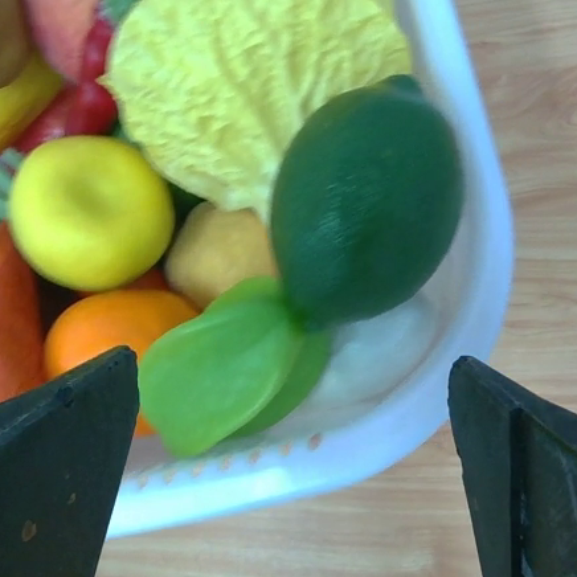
[request] Is the light green leaf small enough across to fit a 3 inches opening? Write 1 for yes and 0 for no.
[reply] 1
[request] how far apart the white tub at x=482, y=244 and the light green leaf at x=216, y=371
Answer in inches. Round it. Spell it out.
[reply] four inches
[request] what length is the light green leaf
Answer in inches. Round it. Spell it out.
[reply] three inches
